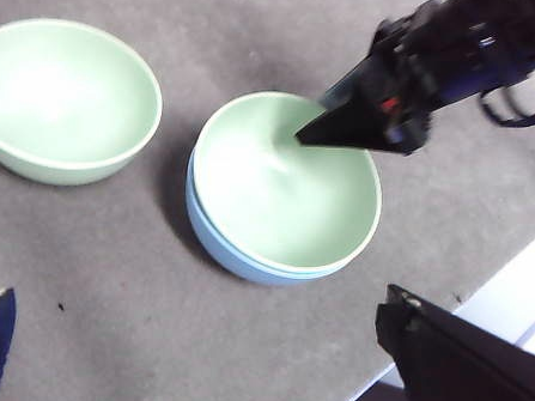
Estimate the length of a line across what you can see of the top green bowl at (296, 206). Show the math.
Physical size ≈ 13.7 cm
Edges: (215, 114), (355, 254)
Size in pixels = √((355 − 215)² + (254 − 114)²) = 198 px
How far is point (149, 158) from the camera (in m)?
0.44
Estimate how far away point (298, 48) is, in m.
0.58
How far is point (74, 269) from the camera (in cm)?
36.7
